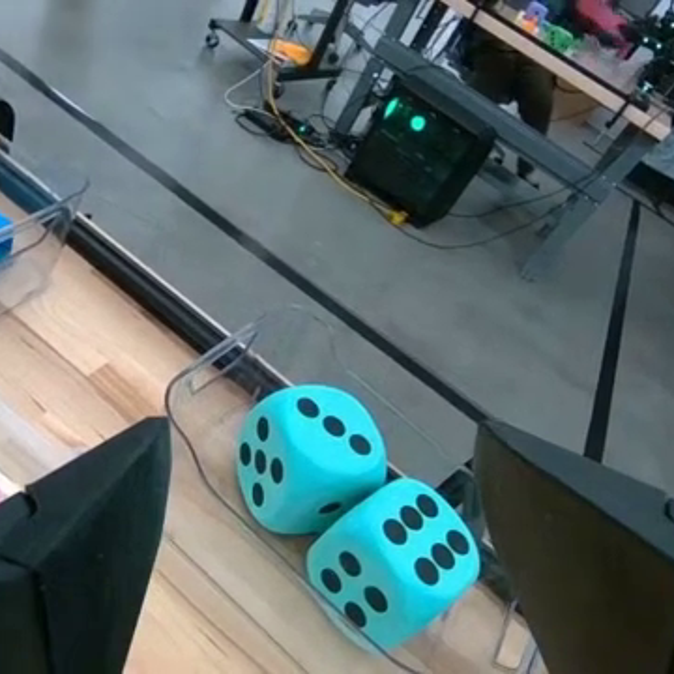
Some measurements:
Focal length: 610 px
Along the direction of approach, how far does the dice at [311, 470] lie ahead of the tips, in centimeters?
24.2 cm.
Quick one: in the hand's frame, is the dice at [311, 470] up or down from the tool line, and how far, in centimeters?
Down by 16.2 cm.
